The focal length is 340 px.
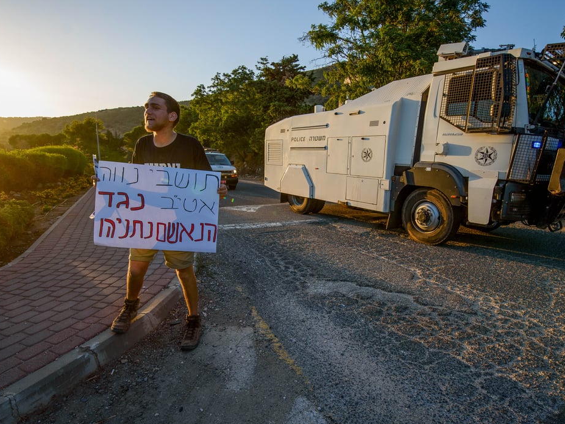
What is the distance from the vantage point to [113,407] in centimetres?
233

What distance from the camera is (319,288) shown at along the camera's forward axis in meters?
4.18

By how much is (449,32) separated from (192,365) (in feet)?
49.1

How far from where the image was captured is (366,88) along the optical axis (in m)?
13.8

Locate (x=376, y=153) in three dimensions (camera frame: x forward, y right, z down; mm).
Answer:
(6627, 1885, -1164)

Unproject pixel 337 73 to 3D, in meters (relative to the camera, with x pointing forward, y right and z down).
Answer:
(15.33, 2.57, -6.28)

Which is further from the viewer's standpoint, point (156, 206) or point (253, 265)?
point (253, 265)

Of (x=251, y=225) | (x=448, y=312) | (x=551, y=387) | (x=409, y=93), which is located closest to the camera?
(x=551, y=387)

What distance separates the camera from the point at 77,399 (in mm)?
2429

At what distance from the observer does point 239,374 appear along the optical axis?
2.59 meters

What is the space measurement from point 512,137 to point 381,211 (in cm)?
257

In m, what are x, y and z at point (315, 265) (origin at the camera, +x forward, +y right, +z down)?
(5.02, 0.51, 0.80)

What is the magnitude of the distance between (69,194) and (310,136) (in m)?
8.88

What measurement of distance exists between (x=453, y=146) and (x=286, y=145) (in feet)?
15.6

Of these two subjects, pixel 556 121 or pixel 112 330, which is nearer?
pixel 112 330

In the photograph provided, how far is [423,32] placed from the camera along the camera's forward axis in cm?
1225

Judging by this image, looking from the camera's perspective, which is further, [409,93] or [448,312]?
[409,93]

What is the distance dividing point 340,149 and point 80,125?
5770 centimetres

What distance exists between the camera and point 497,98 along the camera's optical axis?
4.73 metres

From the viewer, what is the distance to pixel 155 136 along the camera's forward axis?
10.2 ft

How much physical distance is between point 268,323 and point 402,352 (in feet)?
4.28

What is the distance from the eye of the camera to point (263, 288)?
14.0 feet

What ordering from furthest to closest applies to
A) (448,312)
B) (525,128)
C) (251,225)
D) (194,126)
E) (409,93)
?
(194,126) → (251,225) → (409,93) → (525,128) → (448,312)
